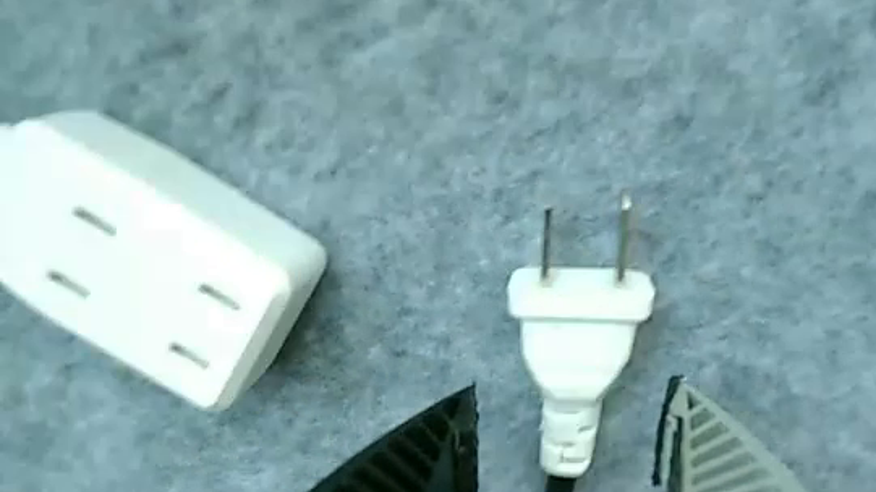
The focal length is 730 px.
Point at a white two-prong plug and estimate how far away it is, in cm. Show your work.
Pixel: (580, 314)
Edge pixels: (523, 351), (637, 327)
Size in pixels = √((637 − 523)² + (351 − 327)²) = 116 px
Real size ≈ 2.0 cm
Depth = focal length × real size / size in pixels = 730 × 2.0 / 116 = 12.6 cm
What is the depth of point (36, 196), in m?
0.116
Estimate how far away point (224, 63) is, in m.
0.122
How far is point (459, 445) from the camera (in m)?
0.120
